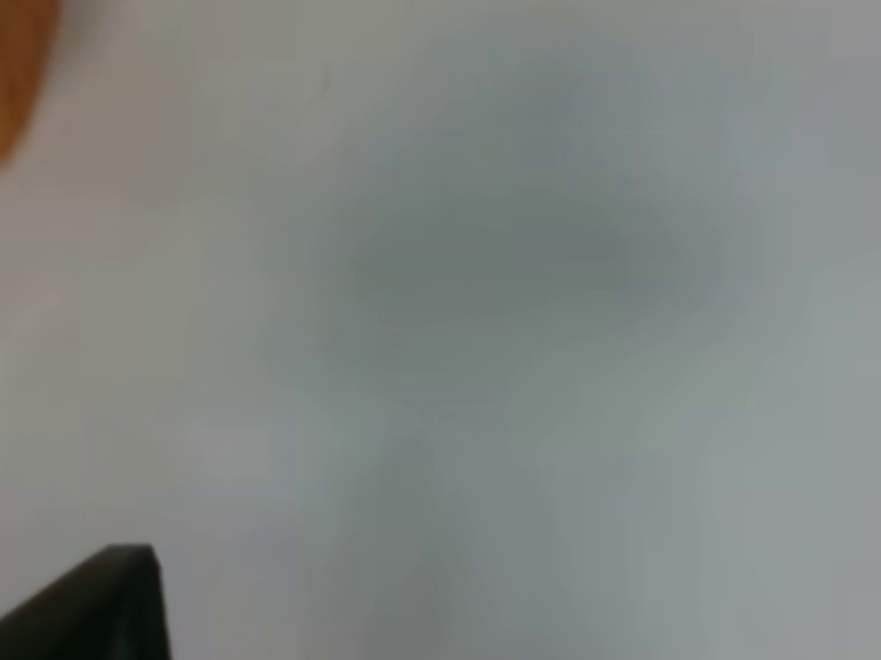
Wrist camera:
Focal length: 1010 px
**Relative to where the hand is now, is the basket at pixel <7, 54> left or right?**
left

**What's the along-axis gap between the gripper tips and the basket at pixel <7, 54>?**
30.4 cm

